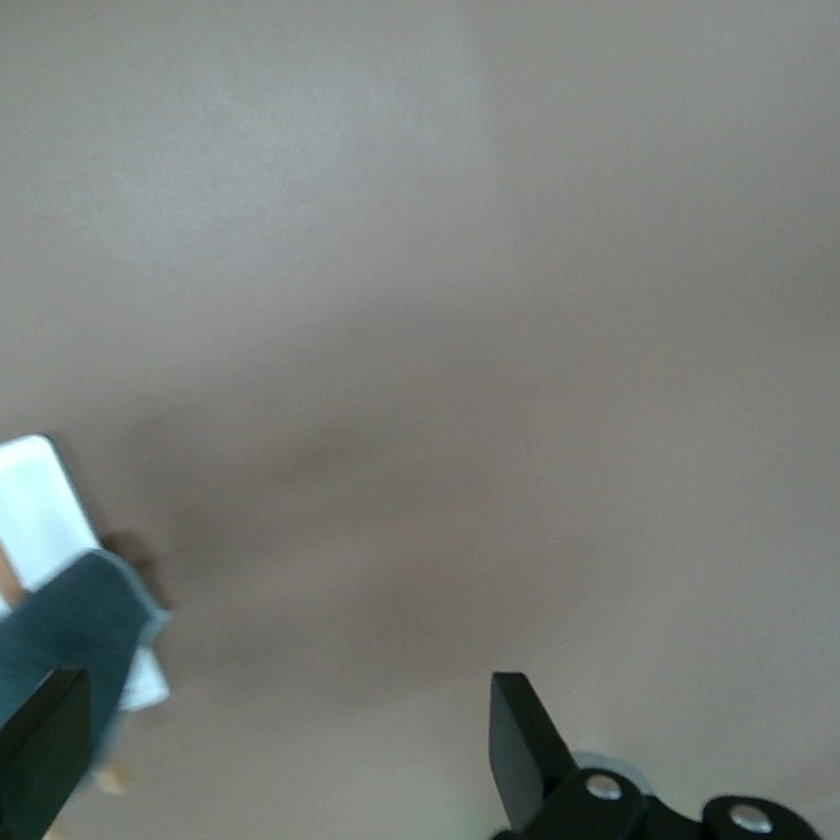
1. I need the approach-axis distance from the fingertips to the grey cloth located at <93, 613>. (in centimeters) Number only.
25.8
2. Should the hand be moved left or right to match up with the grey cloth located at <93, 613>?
left
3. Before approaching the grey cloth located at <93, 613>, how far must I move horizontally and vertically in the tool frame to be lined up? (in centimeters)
14.5 to the left, 7.9 down
